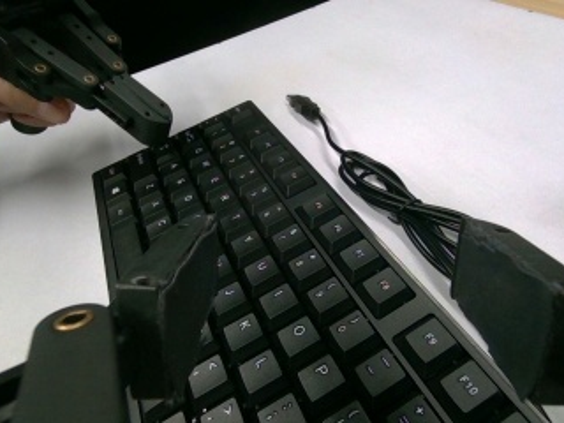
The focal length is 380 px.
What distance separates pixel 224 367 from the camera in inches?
5.98

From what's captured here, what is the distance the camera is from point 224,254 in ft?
0.640

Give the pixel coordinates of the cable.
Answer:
[392, 200]

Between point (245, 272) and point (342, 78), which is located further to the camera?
point (342, 78)

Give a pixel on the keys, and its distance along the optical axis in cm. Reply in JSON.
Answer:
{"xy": [259, 230], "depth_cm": 20.2}

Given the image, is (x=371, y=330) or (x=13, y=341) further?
(x=13, y=341)

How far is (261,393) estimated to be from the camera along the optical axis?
5.56 inches

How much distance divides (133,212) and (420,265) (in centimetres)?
16.6

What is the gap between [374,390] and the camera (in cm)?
13.1

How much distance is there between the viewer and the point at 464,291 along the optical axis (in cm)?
9.3

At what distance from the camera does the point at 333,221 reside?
0.613ft

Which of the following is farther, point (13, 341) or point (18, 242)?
point (18, 242)

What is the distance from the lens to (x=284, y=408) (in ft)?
0.443

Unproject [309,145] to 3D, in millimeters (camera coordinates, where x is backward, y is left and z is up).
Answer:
(-273, -20, 47)

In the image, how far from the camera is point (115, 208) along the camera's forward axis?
24.0cm

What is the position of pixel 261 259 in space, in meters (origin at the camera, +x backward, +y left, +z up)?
(-0.182, 0.009, -0.023)

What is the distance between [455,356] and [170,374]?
10.6cm

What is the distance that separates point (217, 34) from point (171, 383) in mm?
522

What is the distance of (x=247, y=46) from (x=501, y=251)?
0.403 meters
